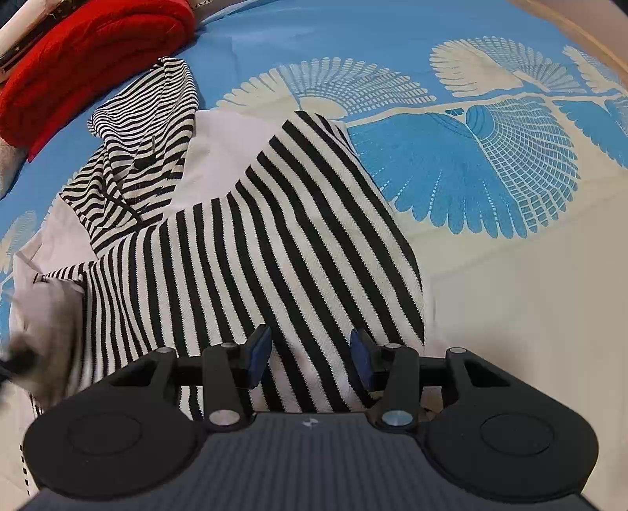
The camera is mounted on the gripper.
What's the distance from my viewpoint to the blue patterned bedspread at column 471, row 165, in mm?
approx. 212 millimetres

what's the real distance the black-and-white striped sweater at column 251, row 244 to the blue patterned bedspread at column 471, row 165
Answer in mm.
approx. 189 millimetres

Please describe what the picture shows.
The picture shows a black-and-white striped hooded garment lying on a blue and cream patterned sheet, with a folded red textile at the upper left and a dark gripper in the foreground.

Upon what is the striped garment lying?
On a blue and cream patterned sheet.

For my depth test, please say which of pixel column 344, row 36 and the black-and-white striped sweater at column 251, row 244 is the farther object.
pixel column 344, row 36

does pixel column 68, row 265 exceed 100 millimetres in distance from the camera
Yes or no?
yes

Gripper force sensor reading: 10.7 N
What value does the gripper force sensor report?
10.7 N

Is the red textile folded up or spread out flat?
The red textile is folded up.

